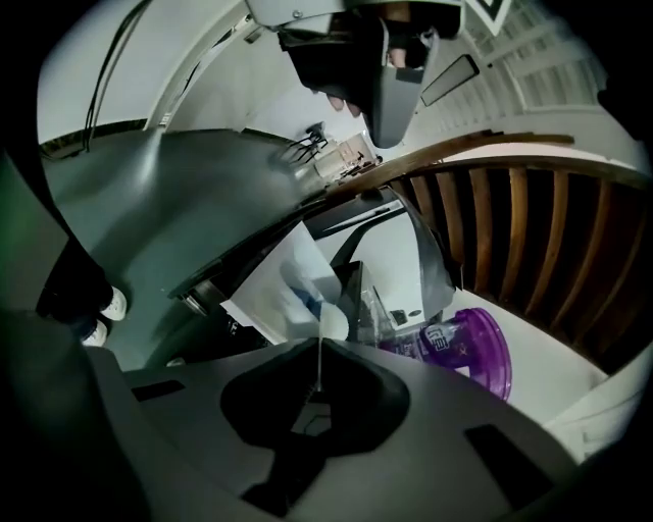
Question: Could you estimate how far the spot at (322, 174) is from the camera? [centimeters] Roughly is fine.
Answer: 360 centimeters

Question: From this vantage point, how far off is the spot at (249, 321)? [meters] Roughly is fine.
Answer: 0.12 meters

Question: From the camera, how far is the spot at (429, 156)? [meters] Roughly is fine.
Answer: 1.04 meters

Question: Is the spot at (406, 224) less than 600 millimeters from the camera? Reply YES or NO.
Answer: YES

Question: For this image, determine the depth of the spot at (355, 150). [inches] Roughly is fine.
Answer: 160 inches

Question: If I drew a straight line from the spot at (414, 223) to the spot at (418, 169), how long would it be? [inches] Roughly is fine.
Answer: 42 inches

